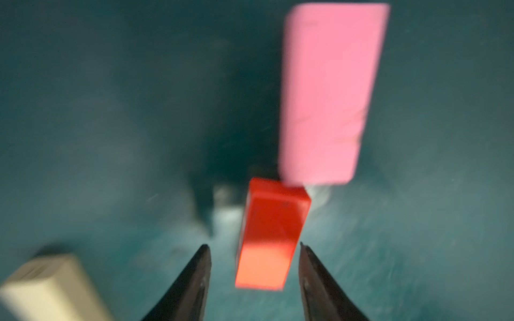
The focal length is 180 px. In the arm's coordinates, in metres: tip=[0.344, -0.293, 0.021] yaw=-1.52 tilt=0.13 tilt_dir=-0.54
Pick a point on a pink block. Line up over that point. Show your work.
Pink block: at (332, 34)
Going straight down, the gripper lands at: (255, 258)
Error right in the image ≈ 0.025 m
Error up in the image ≈ 0.095 m
Image right, in the arm's axes = (cos(yaw), sin(yaw)) = (cos(-1.52), sin(-1.52)) = (0.051, -0.999)
Image up, in the arm's axes = (-sin(yaw), cos(yaw)) = (0.999, 0.051)
Move = error right × image right + error up × image up = 0.025 × (0.051, -0.999) + 0.095 × (0.999, 0.051) = (0.096, -0.020) m
Goal = tip + move = (0.344, -0.293) + (0.096, -0.020) = (0.440, -0.313) m
Length of the move = √(0.096² + (-0.020)²) = 0.098 m
Lined up before the move (within 0.02 m)? 0.098 ≥ 0.02, so no
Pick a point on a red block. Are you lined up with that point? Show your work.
Red block: at (277, 204)
Going straight down, the gripper lands at: (255, 258)
Error right in the image ≈ 0.009 m
Error up in the image ≈ 0.037 m
Image right, in the arm's axes = (cos(yaw), sin(yaw)) = (cos(-1.52), sin(-1.52)) = (0.051, -0.999)
Image up, in the arm's axes = (-sin(yaw), cos(yaw)) = (0.999, 0.051)
Move = error right × image right + error up × image up = 0.009 × (0.051, -0.999) + 0.037 × (0.999, 0.051) = (0.037, -0.007) m
Goal = tip + move = (0.344, -0.293) + (0.037, -0.007) = (0.381, -0.300) m
Length of the move = √(0.037² + (-0.007)²) = 0.038 m
Lined up (within 0.02 m)? 0.038 ≥ 0.02, so no
